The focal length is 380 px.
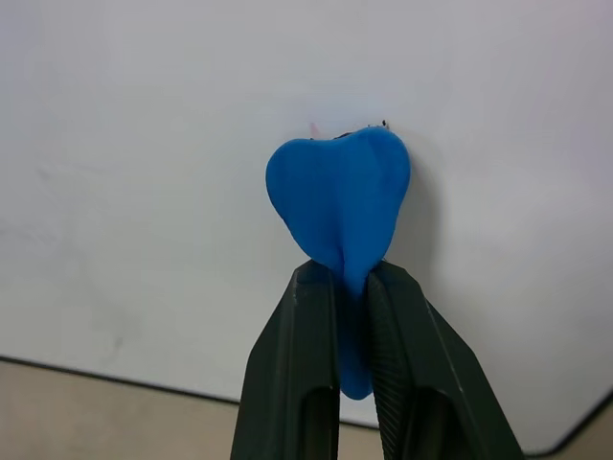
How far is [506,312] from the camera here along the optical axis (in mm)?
114

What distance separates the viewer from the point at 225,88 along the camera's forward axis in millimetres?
102

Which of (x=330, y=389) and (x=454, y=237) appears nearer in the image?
(x=330, y=389)

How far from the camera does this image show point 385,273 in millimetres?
87

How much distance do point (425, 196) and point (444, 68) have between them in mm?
33

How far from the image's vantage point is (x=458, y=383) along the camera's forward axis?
0.201 feet

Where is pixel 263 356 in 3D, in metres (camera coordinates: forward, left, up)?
(0.066, 0.007, -0.022)

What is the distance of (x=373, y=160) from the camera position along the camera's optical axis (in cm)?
8.8

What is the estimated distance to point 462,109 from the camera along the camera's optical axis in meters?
0.094

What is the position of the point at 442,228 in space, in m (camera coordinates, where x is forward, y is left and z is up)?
(0.107, -0.040, 0.000)

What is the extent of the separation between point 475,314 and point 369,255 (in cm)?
5.2

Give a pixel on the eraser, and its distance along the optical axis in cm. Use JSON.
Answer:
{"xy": [340, 196], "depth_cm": 9.1}

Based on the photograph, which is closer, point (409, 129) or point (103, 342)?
point (409, 129)

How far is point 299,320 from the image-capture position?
69 mm

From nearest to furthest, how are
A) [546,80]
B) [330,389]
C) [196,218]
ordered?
[330,389] → [546,80] → [196,218]

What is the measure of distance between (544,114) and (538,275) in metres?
0.045

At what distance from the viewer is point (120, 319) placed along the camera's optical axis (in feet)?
0.504

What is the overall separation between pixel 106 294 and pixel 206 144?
80 millimetres
